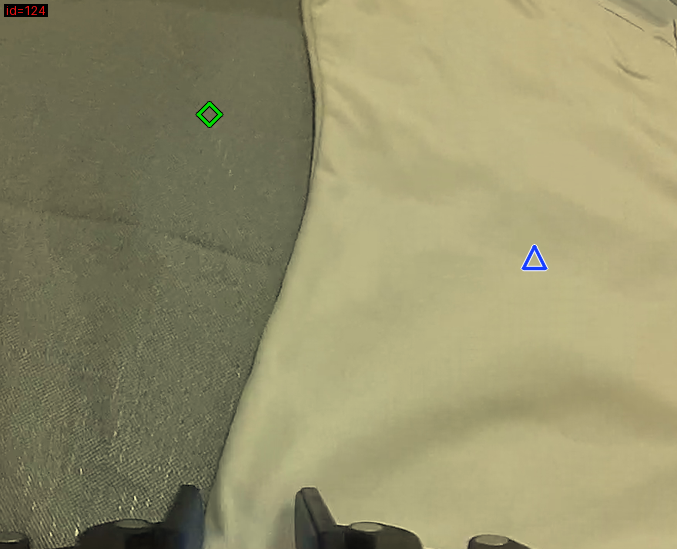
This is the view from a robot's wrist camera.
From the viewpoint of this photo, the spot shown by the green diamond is 0.26 m away.
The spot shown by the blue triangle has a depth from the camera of 0.27 m.
